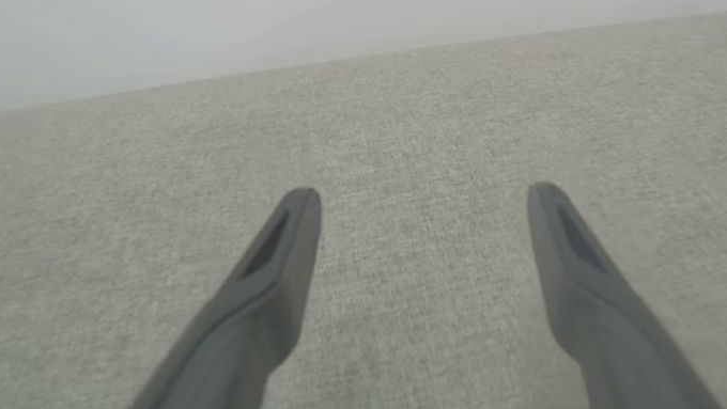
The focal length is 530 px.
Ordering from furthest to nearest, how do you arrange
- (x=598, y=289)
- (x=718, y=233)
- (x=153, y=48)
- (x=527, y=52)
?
(x=153, y=48) > (x=527, y=52) > (x=718, y=233) > (x=598, y=289)

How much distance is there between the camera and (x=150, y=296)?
0.167 metres

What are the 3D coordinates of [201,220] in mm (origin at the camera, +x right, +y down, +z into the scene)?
(-55, 5, 193)

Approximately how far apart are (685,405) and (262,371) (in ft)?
0.192

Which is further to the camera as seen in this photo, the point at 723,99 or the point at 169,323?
the point at 723,99

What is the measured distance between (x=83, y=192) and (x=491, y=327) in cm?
16.8

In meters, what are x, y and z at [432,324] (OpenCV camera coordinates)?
(0.019, 0.032, 0.142)

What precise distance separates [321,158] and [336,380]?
10.3 centimetres

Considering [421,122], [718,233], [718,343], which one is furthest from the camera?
[421,122]

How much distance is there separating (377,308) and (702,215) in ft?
0.359

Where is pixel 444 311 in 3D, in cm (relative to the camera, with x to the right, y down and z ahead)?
(2.3, 2.9, 14.5)

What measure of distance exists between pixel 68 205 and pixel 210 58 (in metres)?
0.305

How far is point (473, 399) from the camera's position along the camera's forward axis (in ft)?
0.406

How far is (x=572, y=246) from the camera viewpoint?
8.4cm

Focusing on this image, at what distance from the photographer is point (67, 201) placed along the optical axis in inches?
8.55

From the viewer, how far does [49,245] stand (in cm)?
19.5

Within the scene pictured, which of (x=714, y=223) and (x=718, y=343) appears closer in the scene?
(x=718, y=343)

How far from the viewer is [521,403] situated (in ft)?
0.397

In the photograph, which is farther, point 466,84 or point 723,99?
point 466,84

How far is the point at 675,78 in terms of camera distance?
0.771 feet

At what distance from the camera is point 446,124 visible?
225 mm

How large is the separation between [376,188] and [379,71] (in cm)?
12.5

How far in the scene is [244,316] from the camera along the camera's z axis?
0.267 feet
